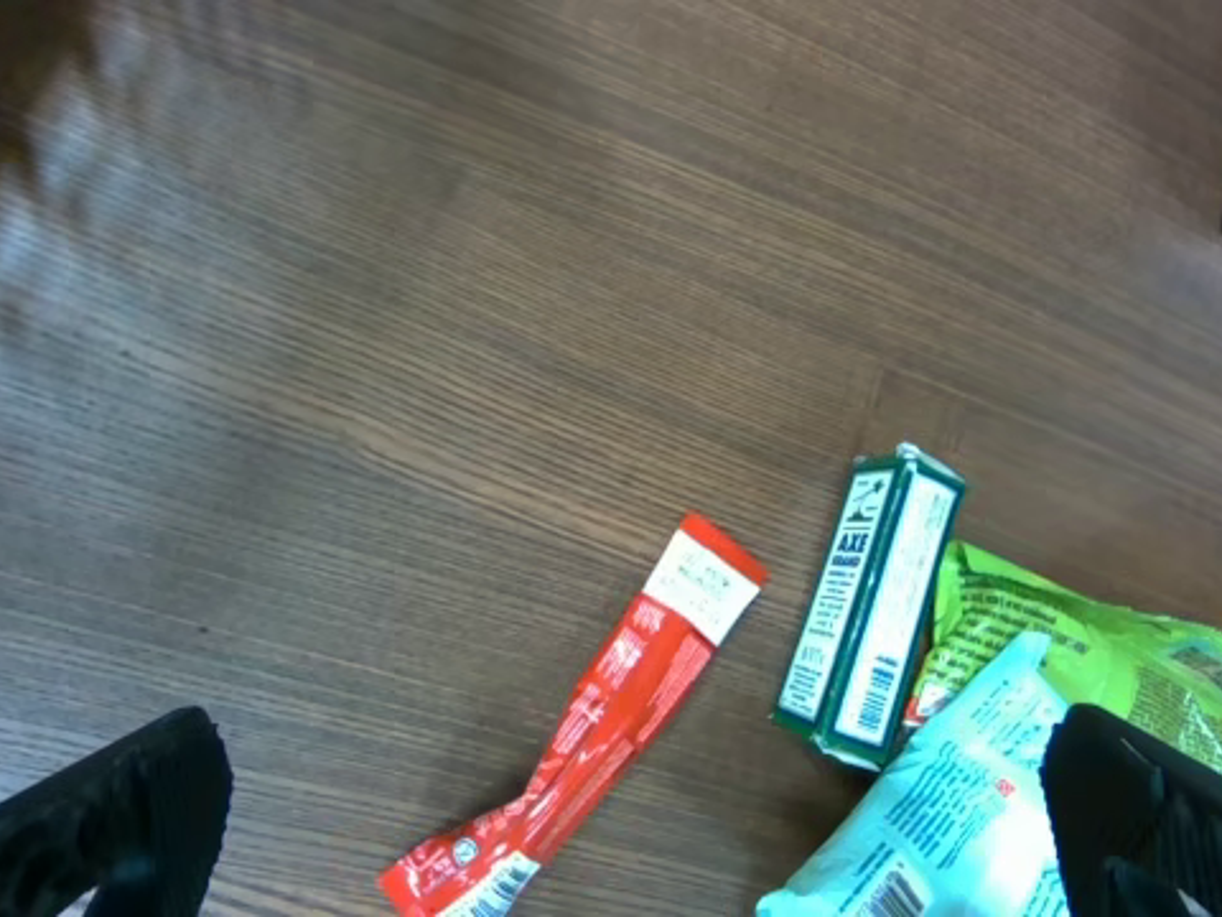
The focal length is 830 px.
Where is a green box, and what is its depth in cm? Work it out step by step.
Pixel: (846, 691)
Opposite edges: (827, 753), (925, 455)
Apparent span = √((925 − 827)² + (753 − 455)²) = 314 px
True span ≈ 9.7 cm
Depth = focal length × true span / apparent span = 830 × 9.7 / 314 = 25.6 cm
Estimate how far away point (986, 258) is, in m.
0.321
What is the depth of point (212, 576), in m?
0.237
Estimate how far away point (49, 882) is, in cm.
6.8
